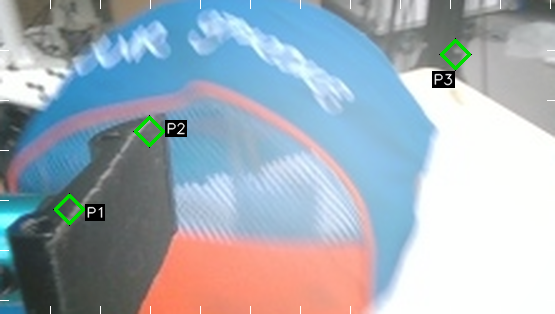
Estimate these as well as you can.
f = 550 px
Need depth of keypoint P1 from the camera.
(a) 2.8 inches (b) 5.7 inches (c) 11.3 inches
a
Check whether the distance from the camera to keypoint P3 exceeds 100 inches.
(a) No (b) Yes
a
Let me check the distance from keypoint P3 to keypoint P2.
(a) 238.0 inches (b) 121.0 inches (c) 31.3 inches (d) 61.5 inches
d
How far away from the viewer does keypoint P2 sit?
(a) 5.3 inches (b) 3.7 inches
b
